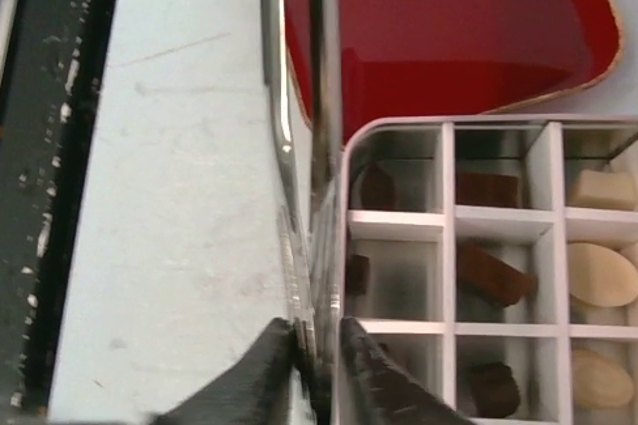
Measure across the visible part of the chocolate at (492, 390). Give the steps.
Real size ≈ 2.0 cm
Edge pixels: (472, 396), (516, 384)
Size in pixels = √((516 - 472)² + (396 - 384)²) = 46 px
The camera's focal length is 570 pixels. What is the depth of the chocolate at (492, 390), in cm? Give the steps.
Distance from the camera = focal length × real size / size in pixels = 570 × 2.0 / 46 = 24.8 cm
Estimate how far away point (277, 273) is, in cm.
30.0
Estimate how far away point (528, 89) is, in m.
0.30
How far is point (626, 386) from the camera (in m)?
0.25
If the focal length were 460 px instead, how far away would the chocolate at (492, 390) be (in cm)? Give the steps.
Distance from the camera = focal length × real size / size in pixels = 460 × 2.0 / 46 = 20.0 cm
